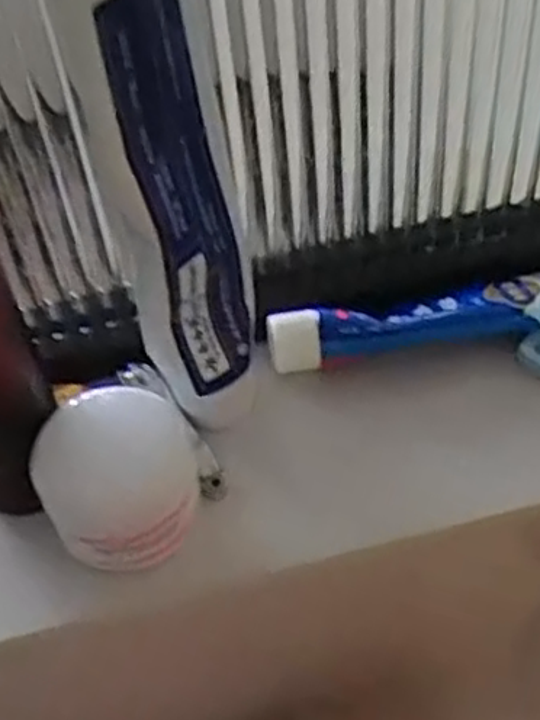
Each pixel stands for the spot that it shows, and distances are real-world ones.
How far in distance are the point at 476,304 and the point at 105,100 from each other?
0.641 feet

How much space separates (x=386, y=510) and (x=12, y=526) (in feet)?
0.48

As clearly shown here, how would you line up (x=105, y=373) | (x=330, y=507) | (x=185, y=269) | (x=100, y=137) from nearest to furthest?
(x=100, y=137), (x=185, y=269), (x=330, y=507), (x=105, y=373)

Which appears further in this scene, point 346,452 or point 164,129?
point 346,452

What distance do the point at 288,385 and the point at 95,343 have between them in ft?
0.29

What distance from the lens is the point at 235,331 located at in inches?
14.64

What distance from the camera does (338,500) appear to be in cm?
36.8

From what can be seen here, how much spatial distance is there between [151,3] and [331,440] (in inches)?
7.36

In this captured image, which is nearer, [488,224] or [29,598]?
[29,598]

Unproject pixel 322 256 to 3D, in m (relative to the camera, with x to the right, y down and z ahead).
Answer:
(0.025, -0.048, 0.430)

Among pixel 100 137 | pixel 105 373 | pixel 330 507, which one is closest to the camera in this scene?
pixel 100 137

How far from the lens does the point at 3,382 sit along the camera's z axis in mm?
334

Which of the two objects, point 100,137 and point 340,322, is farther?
point 340,322

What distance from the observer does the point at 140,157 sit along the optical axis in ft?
0.97

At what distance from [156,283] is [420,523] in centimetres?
13.7

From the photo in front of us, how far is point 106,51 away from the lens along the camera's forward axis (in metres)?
0.27

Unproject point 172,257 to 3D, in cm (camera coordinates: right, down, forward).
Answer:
(-3.4, -3.6, 32.2)

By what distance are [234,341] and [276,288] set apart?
2.08 inches

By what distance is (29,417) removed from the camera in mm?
347

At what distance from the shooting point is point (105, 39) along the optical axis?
26.5 cm

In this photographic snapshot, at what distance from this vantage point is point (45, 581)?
0.35 meters

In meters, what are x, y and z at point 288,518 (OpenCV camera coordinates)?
(0.007, 0.062, 0.366)

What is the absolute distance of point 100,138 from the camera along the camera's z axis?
0.29 metres
